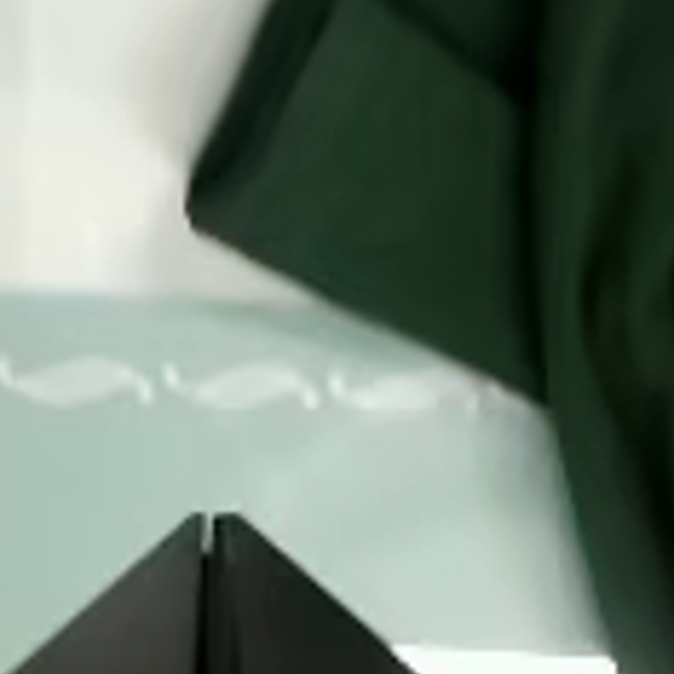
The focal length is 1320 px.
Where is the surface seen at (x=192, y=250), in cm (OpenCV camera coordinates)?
(-3.2, -1.9, 29.0)

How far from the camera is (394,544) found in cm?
32.6

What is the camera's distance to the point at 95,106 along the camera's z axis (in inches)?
10.74

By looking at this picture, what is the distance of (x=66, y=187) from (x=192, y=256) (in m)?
0.032

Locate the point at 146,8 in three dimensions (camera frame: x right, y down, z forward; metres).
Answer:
(-0.039, -0.068, 0.267)

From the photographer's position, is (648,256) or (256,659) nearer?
(256,659)

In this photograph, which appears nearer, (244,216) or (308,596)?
(308,596)

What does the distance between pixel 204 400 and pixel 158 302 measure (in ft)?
0.087

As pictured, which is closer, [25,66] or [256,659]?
[256,659]

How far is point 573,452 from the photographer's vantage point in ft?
1.023

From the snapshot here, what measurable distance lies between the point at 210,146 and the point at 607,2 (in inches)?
3.41

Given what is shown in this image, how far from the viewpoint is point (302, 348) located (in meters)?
0.303

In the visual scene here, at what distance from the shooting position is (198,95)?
27.6 cm

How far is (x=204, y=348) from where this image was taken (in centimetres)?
29.9

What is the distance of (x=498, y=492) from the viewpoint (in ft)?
1.069

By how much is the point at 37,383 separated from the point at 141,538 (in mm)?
47

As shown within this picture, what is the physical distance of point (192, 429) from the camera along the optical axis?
305mm

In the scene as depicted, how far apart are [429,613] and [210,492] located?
0.215 ft

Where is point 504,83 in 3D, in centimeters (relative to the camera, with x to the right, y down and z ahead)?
(3.5, -5.4, 28.3)

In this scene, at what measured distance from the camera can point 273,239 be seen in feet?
0.926

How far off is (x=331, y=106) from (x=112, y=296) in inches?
2.55
